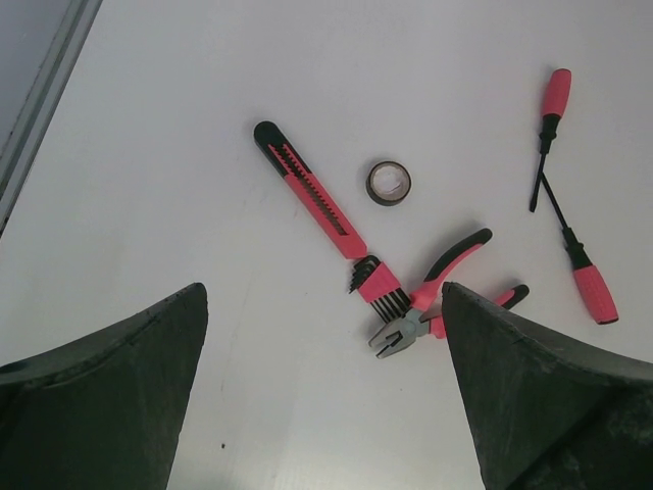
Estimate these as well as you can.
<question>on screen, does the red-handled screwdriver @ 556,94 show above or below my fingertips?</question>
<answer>above</answer>
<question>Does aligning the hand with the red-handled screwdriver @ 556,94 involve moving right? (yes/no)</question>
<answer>yes</answer>
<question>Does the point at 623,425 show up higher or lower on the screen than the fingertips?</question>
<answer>lower</answer>
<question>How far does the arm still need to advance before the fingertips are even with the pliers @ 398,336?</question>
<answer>roughly 7.9 centimeters</answer>
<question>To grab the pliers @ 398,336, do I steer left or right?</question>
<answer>right</answer>
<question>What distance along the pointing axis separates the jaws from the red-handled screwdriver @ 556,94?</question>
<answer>roughly 30.7 centimeters</answer>
